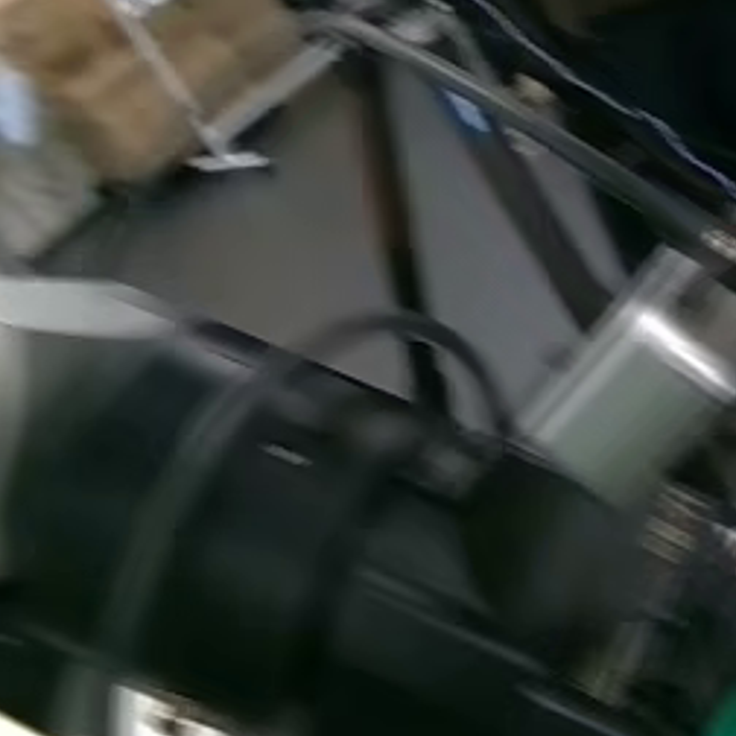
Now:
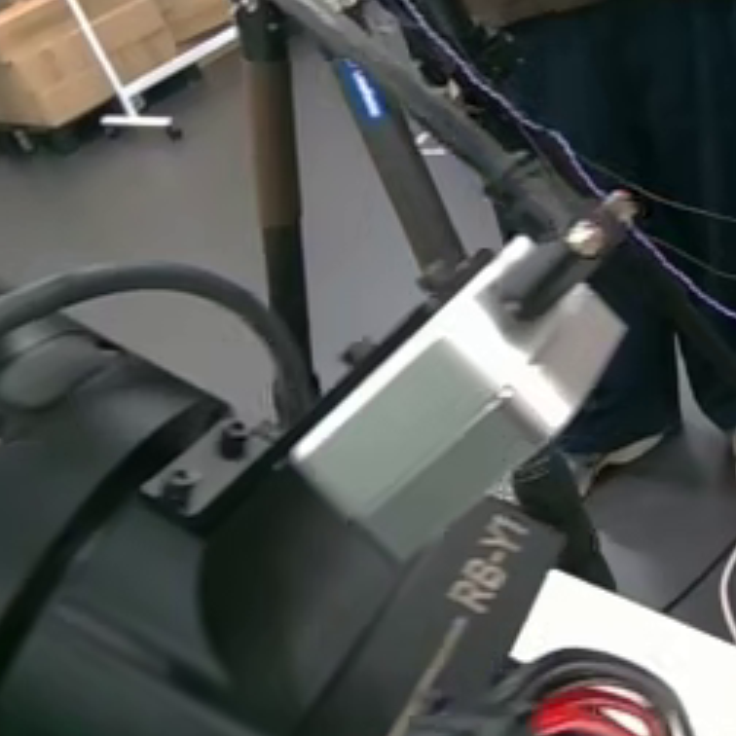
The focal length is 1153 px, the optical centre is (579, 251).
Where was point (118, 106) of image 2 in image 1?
[203, 148]
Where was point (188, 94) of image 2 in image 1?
[276, 130]
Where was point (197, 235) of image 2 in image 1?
[305, 263]
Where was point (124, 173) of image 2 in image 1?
[225, 214]
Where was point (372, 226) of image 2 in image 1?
[470, 232]
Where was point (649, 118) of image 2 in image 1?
[730, 91]
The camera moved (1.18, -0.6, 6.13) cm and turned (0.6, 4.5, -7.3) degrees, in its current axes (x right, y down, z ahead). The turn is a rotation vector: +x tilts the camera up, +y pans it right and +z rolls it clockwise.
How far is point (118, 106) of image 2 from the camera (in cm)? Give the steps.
Match in image 1: (203, 148)
Lens distortion: small
Corrected for the turn = (203, 148) rotated by (-0.6, -4.5, 7.3) degrees = (117, 103)
Disparity in y = 103 - 106 = -3 px, too small to triangulate
Depth by eye ≈ 479.4 cm
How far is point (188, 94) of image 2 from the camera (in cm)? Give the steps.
Match in image 1: (276, 130)
Lens distortion: small
Corrected for the turn = (276, 130) rotated by (-0.6, -4.5, 7.3) degrees = (195, 95)
Disparity in x = 195 - 188 = 7 px, too small to triangulate
Depth by eye ≈ 487.6 cm
